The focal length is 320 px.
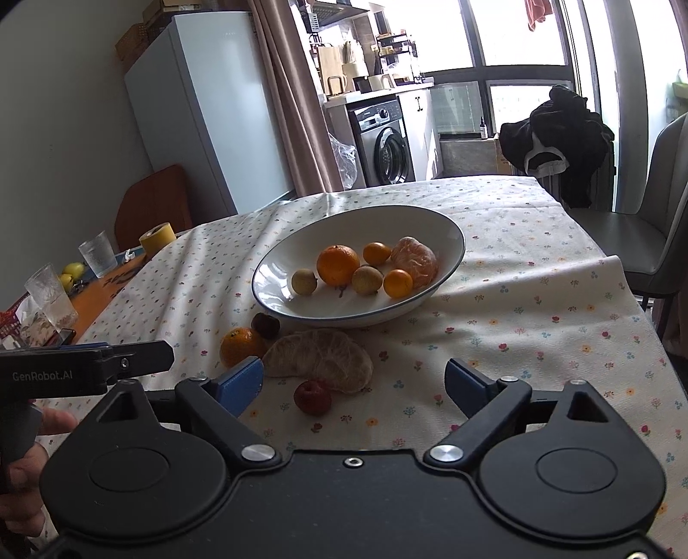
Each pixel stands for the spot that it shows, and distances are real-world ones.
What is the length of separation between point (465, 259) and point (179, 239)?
22.26 inches

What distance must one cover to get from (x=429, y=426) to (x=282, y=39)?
56.75 inches

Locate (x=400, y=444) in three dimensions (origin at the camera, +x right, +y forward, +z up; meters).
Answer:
(0.028, 0.173, -0.096)

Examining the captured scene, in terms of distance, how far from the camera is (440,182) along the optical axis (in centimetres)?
53.6

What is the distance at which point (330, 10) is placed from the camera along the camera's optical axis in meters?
1.568

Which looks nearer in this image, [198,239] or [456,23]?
[198,239]

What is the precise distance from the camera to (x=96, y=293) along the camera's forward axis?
54.3 cm

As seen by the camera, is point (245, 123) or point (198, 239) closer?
point (198, 239)

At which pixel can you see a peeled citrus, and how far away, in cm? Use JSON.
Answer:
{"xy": [415, 261], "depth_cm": 28.9}

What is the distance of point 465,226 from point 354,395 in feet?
0.839

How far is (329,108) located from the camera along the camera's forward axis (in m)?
1.524

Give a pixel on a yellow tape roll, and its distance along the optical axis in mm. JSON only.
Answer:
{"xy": [158, 238], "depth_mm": 582}

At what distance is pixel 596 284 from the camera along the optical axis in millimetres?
220

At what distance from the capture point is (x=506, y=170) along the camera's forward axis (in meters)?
2.152

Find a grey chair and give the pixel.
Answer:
(658, 223)

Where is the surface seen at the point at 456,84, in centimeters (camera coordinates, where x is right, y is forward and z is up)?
(91.7, 234.1, 175.7)

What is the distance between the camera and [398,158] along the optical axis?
2.004 m

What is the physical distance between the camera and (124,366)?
0.139 m

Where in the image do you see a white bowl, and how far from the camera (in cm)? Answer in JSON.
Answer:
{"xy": [447, 228], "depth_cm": 31.0}

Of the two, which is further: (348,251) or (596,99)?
(596,99)

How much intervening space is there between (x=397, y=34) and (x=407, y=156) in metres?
1.278
